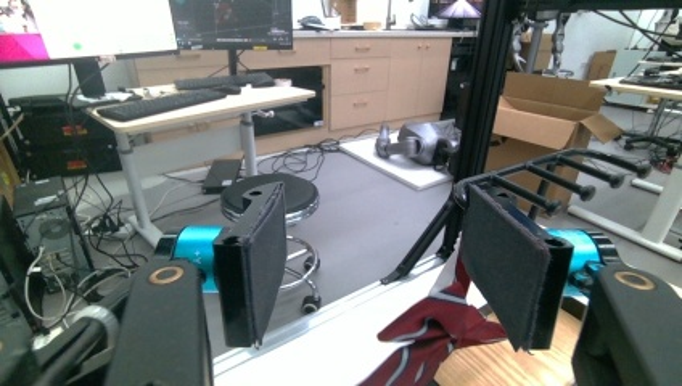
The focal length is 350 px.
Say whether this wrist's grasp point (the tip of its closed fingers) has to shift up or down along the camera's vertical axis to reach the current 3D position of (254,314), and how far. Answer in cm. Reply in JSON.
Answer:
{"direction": "down", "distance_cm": 2.1}

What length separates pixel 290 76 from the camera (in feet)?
8.445

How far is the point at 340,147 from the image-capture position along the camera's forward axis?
2786 millimetres

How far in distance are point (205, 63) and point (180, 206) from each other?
36.08 inches

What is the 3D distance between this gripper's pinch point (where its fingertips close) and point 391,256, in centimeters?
147.6

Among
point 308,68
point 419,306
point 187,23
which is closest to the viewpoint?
point 419,306

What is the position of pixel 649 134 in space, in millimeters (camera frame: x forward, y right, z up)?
(3109, 2787, 518)

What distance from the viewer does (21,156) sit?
199.2 cm

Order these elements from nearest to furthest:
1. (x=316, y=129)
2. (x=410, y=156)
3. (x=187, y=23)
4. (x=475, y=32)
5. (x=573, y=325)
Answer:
(x=573, y=325)
(x=187, y=23)
(x=410, y=156)
(x=316, y=129)
(x=475, y=32)

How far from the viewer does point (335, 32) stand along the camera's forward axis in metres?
2.575

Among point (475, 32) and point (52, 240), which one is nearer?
point (52, 240)

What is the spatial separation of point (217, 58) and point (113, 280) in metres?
1.452

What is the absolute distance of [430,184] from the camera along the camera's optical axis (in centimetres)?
216.5

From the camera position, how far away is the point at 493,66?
1146 mm

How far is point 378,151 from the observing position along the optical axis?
8.430 ft

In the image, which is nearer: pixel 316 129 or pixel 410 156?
pixel 410 156

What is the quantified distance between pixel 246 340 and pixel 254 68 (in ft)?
8.256

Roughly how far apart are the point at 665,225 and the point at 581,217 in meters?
0.352

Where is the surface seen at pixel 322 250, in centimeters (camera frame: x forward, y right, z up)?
(157.5, -7.6, -26.3)

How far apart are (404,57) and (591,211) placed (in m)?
1.898

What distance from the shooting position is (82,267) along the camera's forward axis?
131.7 centimetres

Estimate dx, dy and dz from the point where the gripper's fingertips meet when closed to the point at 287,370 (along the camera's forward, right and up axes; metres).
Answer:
(0.214, -0.060, -0.162)

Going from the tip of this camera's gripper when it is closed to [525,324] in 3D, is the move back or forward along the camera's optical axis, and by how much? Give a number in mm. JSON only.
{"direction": "back", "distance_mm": 37}

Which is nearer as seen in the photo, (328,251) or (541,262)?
(541,262)

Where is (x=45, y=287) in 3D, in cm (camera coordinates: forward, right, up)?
(124.2, -105.6, -34.3)

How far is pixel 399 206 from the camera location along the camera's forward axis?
1964mm

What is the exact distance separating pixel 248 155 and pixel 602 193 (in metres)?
2.140
